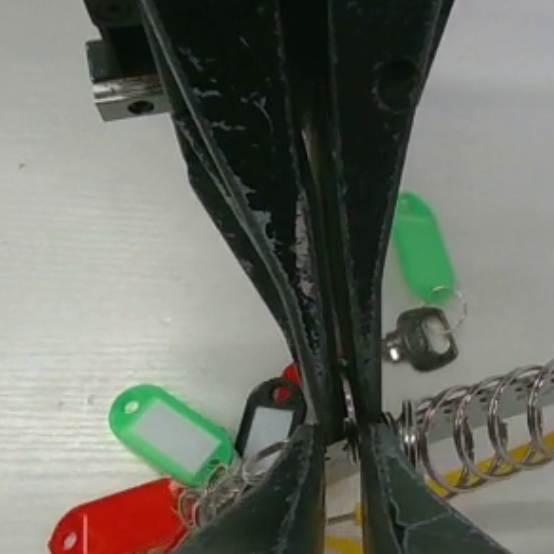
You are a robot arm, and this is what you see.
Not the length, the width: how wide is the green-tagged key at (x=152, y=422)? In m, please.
about 0.022 m

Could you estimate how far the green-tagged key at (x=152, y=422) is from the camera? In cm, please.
about 25.1 cm

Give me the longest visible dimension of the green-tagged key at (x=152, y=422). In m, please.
about 0.043 m

